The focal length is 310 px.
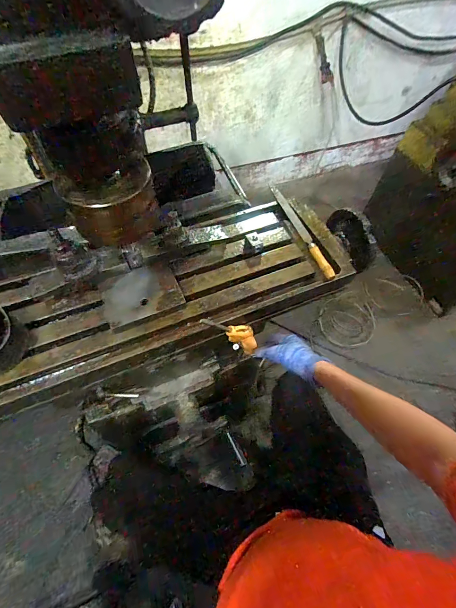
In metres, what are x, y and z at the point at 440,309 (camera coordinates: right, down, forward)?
(0.796, 0.022, 1.145)

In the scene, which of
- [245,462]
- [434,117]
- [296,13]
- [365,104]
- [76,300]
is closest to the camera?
[76,300]

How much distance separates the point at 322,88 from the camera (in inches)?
66.28

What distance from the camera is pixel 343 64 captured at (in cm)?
152.7

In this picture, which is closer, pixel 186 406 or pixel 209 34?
pixel 186 406

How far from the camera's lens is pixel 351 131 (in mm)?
1940

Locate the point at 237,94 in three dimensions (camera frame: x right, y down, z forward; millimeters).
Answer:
(50, -1049, 1559)

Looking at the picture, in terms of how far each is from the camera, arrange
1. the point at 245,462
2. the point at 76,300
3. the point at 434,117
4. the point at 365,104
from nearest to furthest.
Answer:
the point at 76,300 → the point at 245,462 → the point at 434,117 → the point at 365,104

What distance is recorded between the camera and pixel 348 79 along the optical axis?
1.71m

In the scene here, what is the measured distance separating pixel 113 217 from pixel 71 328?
19.8 centimetres

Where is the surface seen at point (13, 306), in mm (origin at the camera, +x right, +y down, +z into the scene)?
(-344, 5, 495)

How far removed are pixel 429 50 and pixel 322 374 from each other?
6.705 ft

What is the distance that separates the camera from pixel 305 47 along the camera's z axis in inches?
58.15

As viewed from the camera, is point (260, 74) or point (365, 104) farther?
point (365, 104)

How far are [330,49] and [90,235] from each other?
1618 millimetres

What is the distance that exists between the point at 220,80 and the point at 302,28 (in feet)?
1.38

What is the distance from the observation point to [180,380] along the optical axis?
63.6cm

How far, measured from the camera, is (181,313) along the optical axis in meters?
0.53

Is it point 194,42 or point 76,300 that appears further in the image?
point 194,42

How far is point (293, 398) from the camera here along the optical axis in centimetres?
66.3

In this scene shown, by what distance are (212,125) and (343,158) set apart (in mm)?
1196

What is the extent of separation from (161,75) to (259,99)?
0.51 meters

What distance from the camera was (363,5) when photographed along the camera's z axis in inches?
56.15
